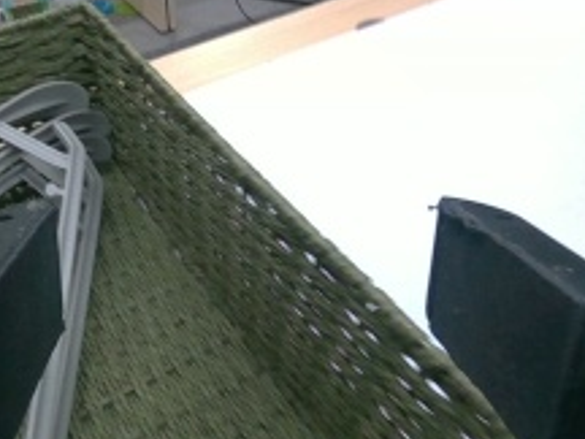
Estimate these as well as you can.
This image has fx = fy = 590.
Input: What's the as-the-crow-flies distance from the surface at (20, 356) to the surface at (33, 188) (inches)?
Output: Looks like 12.5 inches.
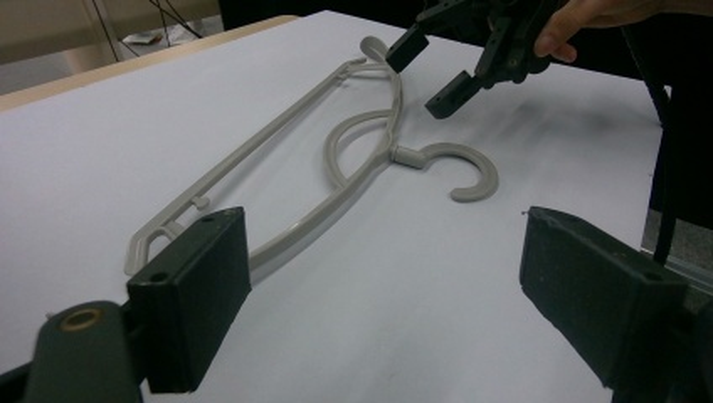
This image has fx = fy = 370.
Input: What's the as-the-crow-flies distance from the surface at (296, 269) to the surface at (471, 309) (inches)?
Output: Looks like 3.9 inches.
